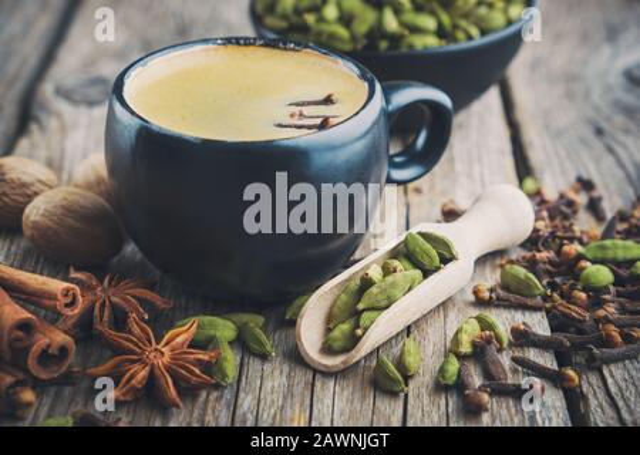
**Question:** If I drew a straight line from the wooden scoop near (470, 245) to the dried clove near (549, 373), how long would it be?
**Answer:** The straight-line distance between the wooden scoop near (470, 245) and the dried clove near (549, 373) is 1.8 inches.

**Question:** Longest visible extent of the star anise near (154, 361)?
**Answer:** A ruler laid along the star anise near (154, 361) would read about 1.2 inches.

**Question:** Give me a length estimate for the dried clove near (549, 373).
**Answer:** The longest visible dimension of the dried clove near (549, 373) is 0.7 inches.

